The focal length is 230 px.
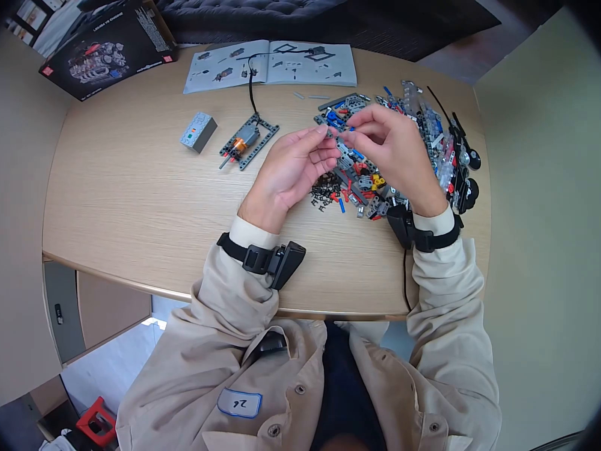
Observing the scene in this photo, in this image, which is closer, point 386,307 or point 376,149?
point 376,149

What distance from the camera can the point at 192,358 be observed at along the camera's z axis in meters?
0.204

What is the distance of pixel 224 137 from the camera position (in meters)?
0.377

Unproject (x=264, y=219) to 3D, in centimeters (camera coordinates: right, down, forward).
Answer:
(-4.5, -0.8, 28.5)

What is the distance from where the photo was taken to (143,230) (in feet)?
1.184

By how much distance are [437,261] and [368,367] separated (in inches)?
6.64

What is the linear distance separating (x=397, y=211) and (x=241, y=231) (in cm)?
22.0

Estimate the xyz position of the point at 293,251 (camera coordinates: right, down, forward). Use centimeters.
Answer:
(-0.9, 3.5, 31.0)

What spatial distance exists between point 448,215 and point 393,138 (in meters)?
0.122

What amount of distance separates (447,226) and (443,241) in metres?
0.019

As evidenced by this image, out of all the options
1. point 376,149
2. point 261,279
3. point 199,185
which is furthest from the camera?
point 199,185

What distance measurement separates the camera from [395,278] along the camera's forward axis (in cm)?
37.4

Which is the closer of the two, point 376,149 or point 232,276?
point 376,149

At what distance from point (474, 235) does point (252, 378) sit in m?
0.482

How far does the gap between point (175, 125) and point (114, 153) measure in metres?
0.164

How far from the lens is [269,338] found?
318 mm

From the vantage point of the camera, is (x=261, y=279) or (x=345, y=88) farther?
(x=345, y=88)

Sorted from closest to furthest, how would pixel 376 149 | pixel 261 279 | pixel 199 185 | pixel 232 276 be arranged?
1. pixel 376 149
2. pixel 232 276
3. pixel 261 279
4. pixel 199 185

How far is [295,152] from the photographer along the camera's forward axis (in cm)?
26.8

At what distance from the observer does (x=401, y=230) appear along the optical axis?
316 millimetres

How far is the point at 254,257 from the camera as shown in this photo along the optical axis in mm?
286

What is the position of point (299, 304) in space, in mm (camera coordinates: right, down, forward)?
(-1, 131, 370)

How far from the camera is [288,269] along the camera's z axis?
1.047ft
